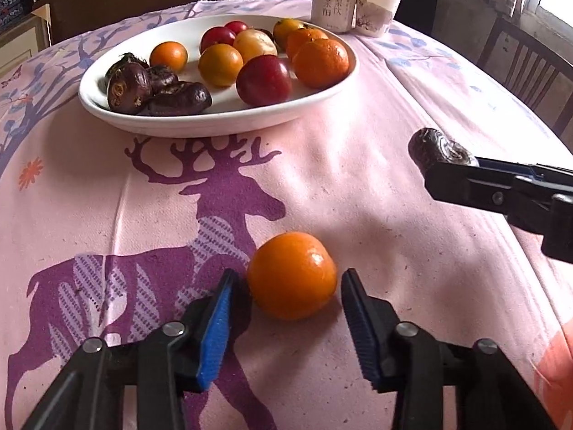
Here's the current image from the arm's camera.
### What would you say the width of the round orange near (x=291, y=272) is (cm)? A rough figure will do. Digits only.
4

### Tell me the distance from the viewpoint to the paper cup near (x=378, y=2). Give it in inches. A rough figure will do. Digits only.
12

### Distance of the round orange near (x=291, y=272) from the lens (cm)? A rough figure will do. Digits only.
10

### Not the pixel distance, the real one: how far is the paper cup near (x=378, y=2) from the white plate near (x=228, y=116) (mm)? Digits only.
338

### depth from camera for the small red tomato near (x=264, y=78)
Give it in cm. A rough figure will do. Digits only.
17

